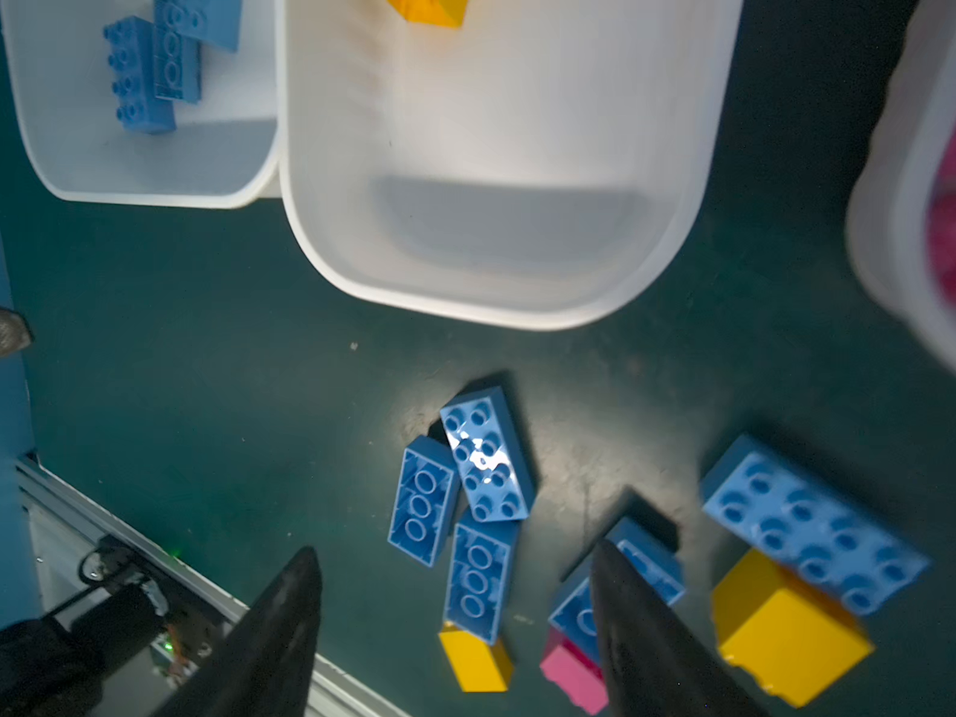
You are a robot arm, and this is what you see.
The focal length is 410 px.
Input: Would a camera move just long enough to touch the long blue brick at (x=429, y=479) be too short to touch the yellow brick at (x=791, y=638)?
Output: no
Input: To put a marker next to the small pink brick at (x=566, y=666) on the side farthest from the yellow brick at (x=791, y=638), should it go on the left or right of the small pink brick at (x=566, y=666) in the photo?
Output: left
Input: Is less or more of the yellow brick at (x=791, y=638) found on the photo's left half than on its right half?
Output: less
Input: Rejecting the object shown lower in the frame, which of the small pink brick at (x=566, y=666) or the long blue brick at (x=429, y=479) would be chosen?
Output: the long blue brick
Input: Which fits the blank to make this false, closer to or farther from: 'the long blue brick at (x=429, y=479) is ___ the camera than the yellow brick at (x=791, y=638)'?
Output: closer to
